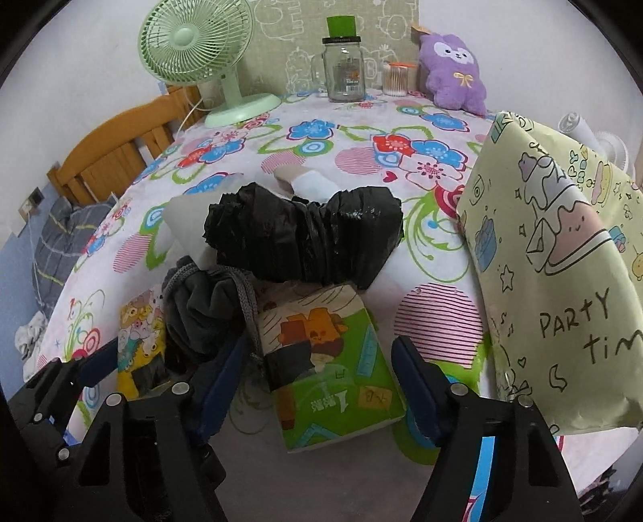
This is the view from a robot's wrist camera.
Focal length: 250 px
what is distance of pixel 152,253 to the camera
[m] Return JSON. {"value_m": 0.199}
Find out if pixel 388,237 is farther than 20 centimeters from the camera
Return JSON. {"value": false}
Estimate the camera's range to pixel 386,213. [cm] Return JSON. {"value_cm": 11.6}
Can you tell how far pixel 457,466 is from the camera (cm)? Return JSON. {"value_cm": 4.0}
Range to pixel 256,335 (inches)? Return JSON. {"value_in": 4.6}
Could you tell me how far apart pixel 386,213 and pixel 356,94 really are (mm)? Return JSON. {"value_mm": 399}
